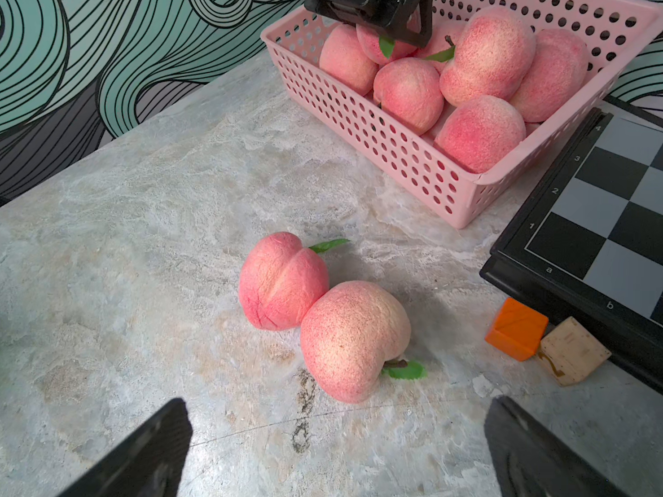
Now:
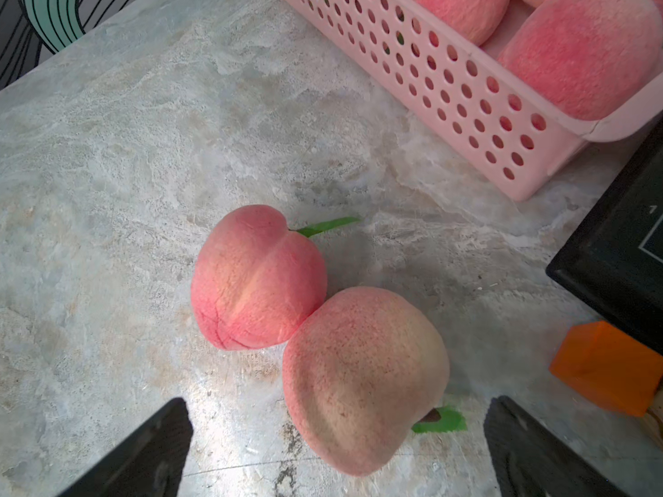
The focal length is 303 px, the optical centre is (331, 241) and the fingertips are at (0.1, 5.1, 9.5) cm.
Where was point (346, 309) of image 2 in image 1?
[342, 289]
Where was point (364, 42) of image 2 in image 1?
[351, 129]
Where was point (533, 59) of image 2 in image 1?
[451, 140]
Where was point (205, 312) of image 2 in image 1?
[250, 297]
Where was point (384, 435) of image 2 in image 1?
[366, 358]
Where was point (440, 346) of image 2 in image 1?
[403, 313]
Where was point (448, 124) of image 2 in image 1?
[409, 180]
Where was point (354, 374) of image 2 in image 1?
[347, 322]
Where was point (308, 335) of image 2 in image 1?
[318, 306]
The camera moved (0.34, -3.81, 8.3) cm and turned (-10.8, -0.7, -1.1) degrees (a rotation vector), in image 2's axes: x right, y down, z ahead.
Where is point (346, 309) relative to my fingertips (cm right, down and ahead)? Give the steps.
In image 1: (342, 289)
Lens distortion: small
Without the rotation = (342, 289) rotated by (10.8, 0.7, 1.1) degrees = (345, 232)
Disparity in y = 232 − 309 = -77 px
Pixels from centre = 232 − 241 = -9 px
Depth = (focal length × move down − pixels from centre × move ahead) / disparity = (303 × (-3.81) − (-9) × 8.3) / (-77) = (-1154.43 − (-74.7)) / (-77) = -1079.73 / (-77) = 14.0 cm
Right of the camera ≈ 0.7 cm
Down from the camera ≈ 2.9 cm
Offset = (right, down, depth) − fingertips = (0.7, 2.9, 14.0) − (0.1, 5.1, 9.5) = (0.6, -2.2, 4.5) cm
Between the fingers? no
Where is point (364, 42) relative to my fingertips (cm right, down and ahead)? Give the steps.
In image 1: (351, 129)
Lens distortion: small, but non-square pixels can throw off triangulation
Depth ≈ 23.6 cm
Right of the camera ≈ 2.5 cm
Down from the camera ≈ -14.5 cm
Offset = (right, down, depth) − fingertips = (2.5, -14.5, 23.6) − (0.1, 5.1, 9.5) = (2.4, -19.6, 14.1) cm
Between the fingers? no
